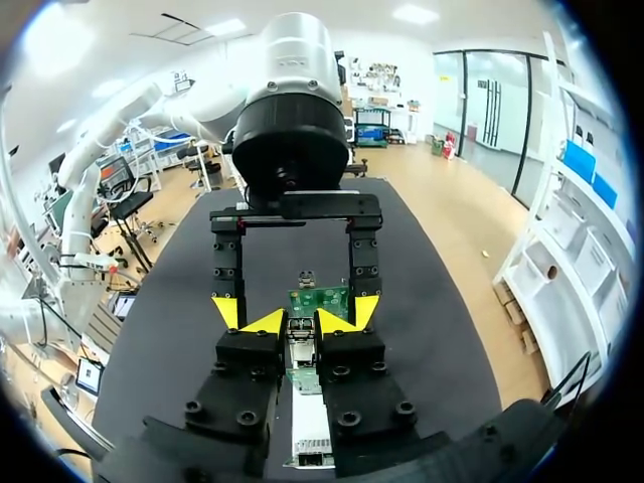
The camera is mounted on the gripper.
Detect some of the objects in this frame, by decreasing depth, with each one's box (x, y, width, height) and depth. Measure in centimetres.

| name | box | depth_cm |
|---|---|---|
| cardboard box | [368, 97, 20, 10] | 334.4 |
| black office chair | [177, 146, 44, 44] | 202.9 |

